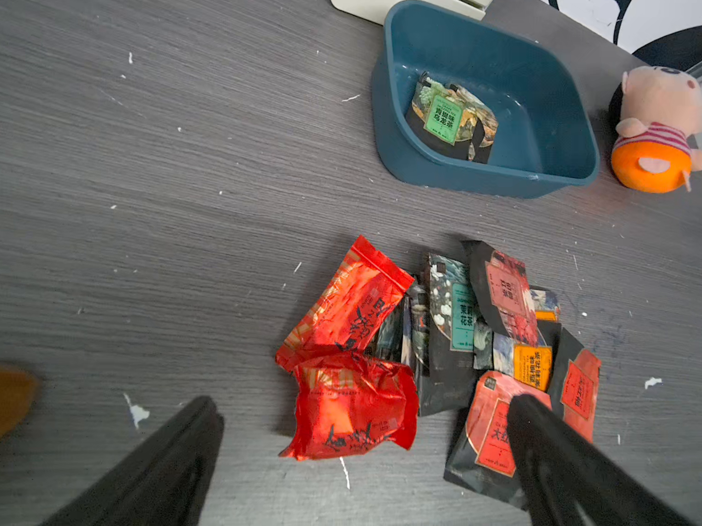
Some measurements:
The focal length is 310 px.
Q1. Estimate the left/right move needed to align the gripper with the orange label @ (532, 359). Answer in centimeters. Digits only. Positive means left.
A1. -15.5

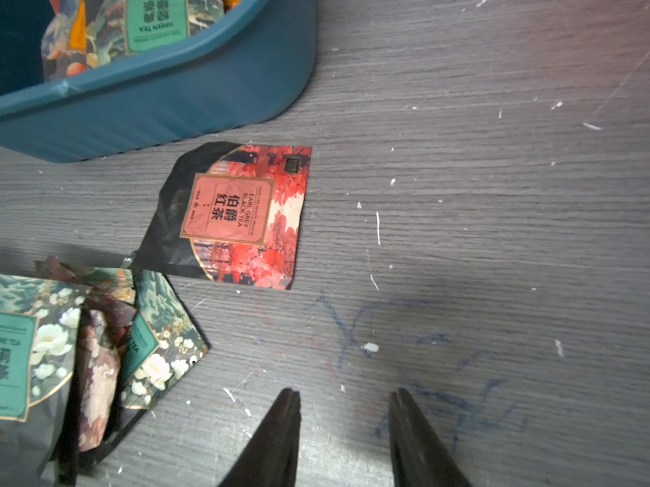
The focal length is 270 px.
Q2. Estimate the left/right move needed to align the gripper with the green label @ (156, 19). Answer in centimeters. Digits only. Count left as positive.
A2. +11.3

